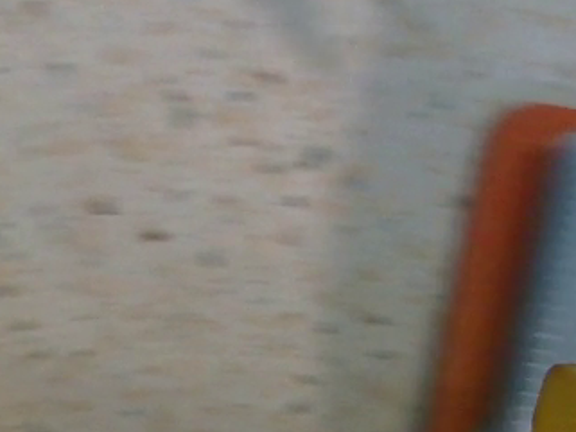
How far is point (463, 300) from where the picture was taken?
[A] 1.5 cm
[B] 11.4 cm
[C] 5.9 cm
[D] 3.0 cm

B

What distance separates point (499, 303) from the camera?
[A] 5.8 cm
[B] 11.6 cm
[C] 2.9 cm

B

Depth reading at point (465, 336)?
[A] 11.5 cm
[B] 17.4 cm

A

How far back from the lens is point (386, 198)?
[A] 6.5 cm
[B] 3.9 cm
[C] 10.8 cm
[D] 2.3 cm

C

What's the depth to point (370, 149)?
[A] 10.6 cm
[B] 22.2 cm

A

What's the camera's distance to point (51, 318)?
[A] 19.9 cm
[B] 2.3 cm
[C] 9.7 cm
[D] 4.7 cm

C

